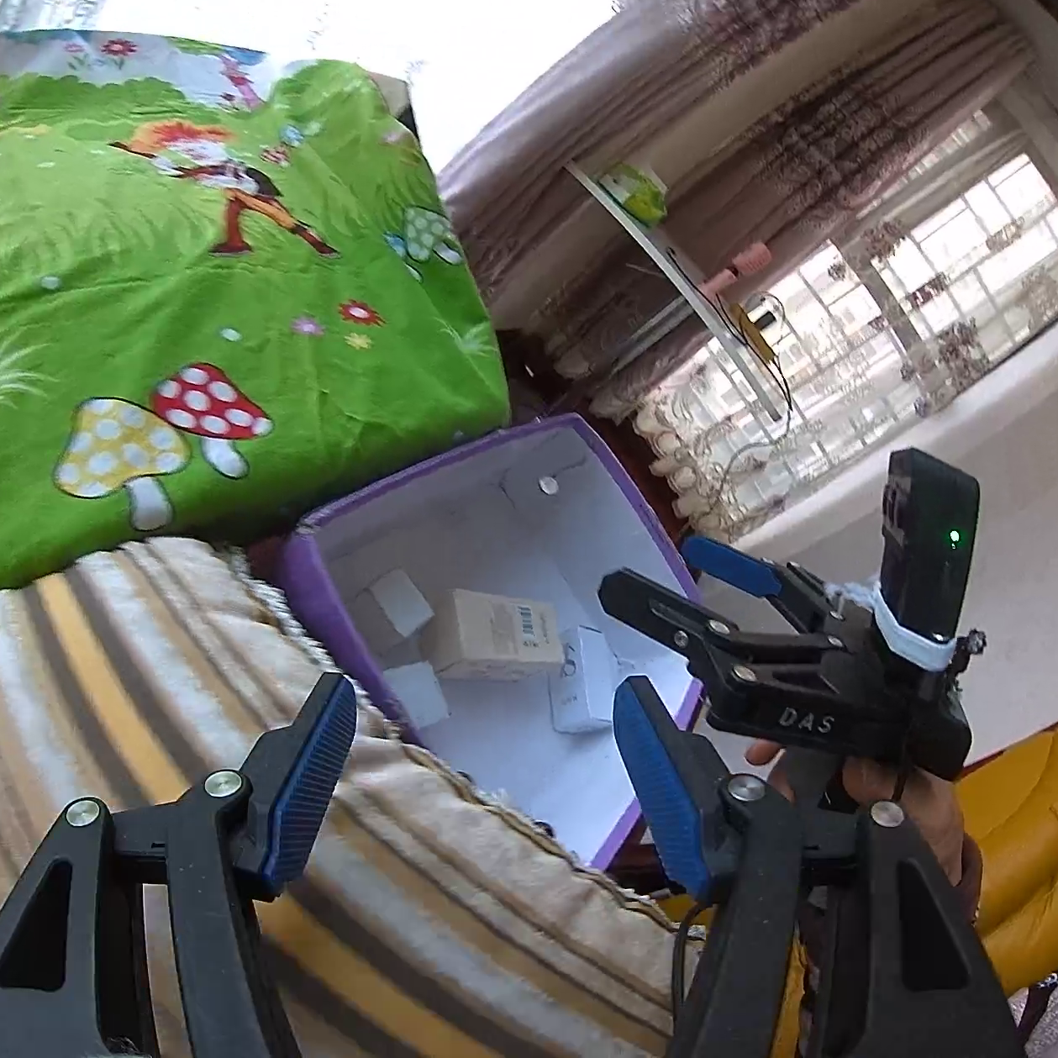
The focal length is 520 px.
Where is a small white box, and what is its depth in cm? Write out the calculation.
Pixel: (581, 687)
Edges: (582, 626), (582, 731)
Size in the image = 731 - 626 = 105 px
Real size ≈ 8.9 cm
Depth = focal length · real size / size in the image = 520 · 8.9 / 105 = 44.1 cm
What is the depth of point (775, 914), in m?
0.046
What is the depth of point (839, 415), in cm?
135.6
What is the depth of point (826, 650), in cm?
15.7
